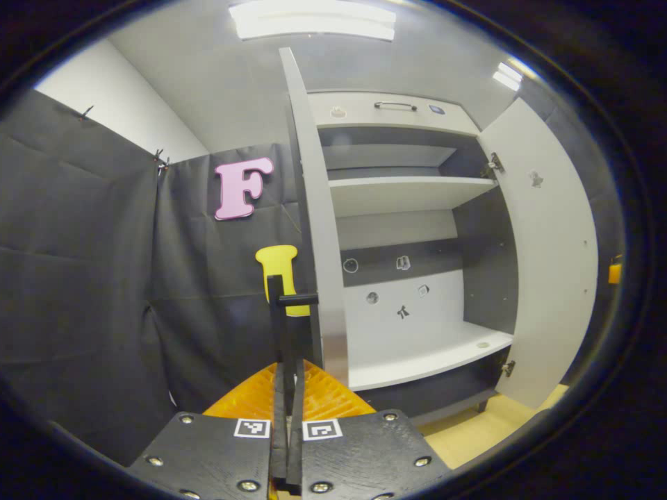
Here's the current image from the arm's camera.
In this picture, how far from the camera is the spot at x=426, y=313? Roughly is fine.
37 cm
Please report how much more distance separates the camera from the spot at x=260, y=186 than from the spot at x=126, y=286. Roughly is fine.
17 cm
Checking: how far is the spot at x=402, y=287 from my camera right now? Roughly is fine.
38 cm
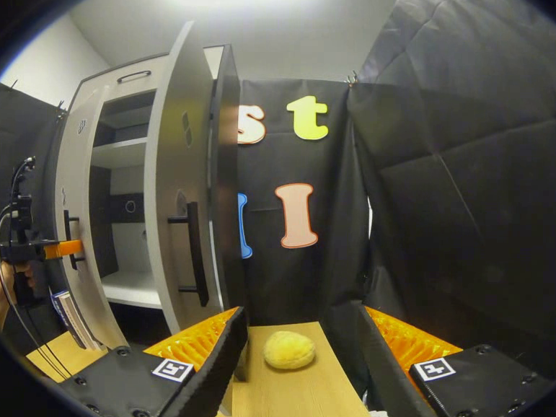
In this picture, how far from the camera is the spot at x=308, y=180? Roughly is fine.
25 cm
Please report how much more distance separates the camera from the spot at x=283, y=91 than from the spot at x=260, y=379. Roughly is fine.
14 cm
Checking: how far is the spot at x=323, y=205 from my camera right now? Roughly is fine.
24 cm
